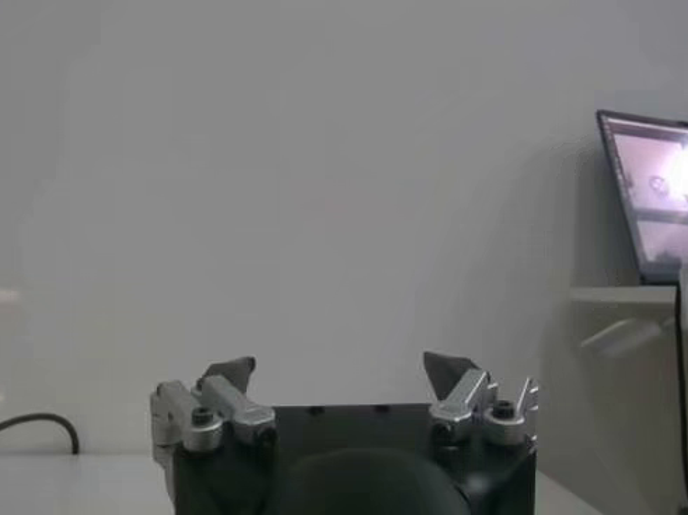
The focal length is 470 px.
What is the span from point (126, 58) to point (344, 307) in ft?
1.34

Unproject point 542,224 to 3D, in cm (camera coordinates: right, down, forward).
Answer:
(28.8, -4.8, 68.2)

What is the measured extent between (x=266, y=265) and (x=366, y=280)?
5.19 inches

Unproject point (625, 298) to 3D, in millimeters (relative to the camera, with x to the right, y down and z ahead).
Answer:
(326, 48, 544)

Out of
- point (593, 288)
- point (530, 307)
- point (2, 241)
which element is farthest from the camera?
point (530, 307)

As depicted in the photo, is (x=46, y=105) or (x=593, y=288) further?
(x=593, y=288)

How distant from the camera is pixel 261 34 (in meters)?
0.60

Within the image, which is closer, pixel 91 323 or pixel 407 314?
pixel 91 323

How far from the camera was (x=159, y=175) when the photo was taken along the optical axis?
56.2cm

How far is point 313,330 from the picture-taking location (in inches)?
23.38

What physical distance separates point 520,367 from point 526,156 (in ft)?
1.00

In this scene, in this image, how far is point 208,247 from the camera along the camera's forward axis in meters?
0.57

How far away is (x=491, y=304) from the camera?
0.65 meters

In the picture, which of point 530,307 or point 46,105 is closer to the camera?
point 46,105

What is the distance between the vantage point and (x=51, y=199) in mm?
533

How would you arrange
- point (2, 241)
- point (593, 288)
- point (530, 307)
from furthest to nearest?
point (530, 307) > point (593, 288) > point (2, 241)

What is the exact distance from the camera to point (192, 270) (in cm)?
56.5

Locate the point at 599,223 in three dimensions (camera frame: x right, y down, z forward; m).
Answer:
(0.381, -0.051, 0.703)

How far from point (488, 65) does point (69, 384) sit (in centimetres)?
69.6

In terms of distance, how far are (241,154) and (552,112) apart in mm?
463

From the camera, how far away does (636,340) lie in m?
0.58

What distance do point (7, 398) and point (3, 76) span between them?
372 mm

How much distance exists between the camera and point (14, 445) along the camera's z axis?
511 mm
